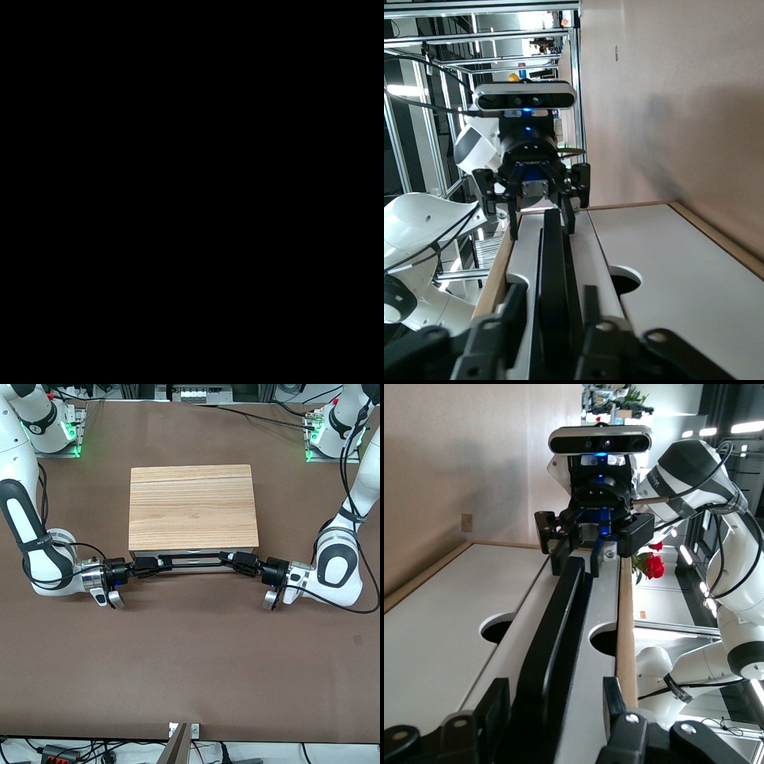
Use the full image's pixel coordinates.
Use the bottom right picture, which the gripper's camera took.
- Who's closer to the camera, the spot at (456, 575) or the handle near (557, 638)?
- The handle near (557, 638).
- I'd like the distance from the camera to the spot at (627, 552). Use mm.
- Around 302 millimeters.
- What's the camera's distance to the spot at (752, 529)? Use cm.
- Around 49.6 centimeters.
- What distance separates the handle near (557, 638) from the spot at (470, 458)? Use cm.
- Around 30.4 centimeters.
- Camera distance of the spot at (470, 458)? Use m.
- Around 0.384 meters.
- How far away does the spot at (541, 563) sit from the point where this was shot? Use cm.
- Around 33.7 centimeters.
